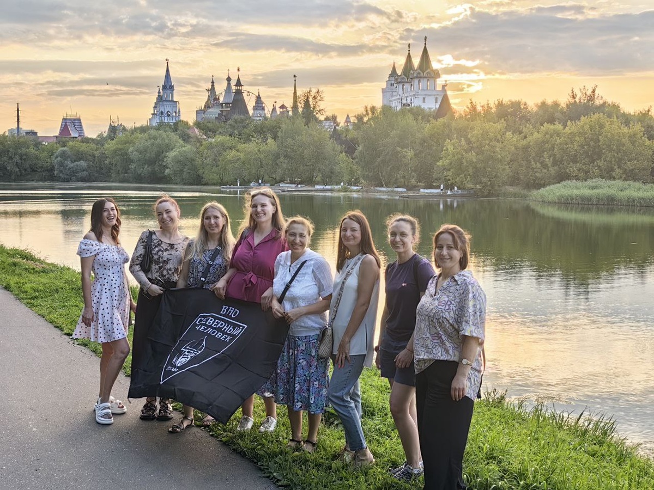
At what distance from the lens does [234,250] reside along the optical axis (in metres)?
4.22

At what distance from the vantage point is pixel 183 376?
3795mm

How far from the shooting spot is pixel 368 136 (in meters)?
61.1

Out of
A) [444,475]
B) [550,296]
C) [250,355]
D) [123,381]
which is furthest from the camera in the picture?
[550,296]

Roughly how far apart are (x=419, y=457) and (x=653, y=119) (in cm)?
6679

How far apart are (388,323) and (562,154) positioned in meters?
53.5

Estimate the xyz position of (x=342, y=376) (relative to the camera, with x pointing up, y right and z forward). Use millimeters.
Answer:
(-774, 91, 3600)

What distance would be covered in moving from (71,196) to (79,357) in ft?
149

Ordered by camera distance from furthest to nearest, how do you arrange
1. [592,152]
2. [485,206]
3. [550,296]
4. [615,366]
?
[592,152], [485,206], [550,296], [615,366]

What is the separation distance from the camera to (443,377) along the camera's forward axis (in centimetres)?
300

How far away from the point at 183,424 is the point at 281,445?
76cm

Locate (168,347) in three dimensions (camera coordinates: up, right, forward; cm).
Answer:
(-70, -108, 417)

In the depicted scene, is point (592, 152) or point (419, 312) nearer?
point (419, 312)

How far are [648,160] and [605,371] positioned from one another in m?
48.5

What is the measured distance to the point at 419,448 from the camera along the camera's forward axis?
11.8 feet

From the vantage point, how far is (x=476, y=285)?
9.70 feet

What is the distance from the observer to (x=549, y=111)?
66.2m

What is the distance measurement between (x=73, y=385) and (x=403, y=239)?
316 centimetres

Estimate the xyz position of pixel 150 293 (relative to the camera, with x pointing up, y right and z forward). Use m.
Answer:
(-0.34, -1.24, 4.30)

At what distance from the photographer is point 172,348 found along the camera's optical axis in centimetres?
414

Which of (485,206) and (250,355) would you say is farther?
(485,206)

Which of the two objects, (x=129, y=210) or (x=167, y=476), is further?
(x=129, y=210)

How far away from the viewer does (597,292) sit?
1369 centimetres
